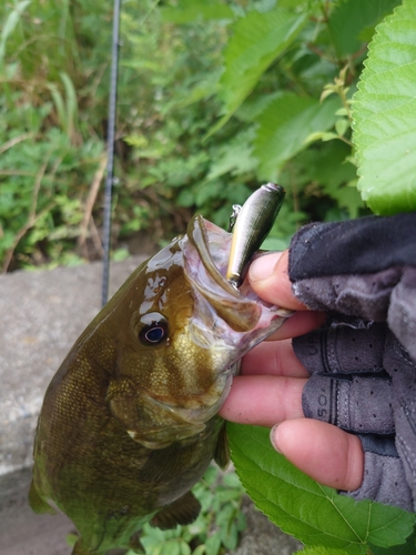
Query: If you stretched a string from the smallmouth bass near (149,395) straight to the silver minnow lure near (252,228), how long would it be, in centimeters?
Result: about 8.7 cm
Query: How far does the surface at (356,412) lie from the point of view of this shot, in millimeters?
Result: about 302 mm
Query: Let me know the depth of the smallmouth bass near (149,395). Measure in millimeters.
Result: about 320 mm
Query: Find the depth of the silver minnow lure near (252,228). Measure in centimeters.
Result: about 28.6 cm
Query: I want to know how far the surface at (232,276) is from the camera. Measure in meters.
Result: about 0.291 m
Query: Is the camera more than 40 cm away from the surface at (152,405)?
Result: no
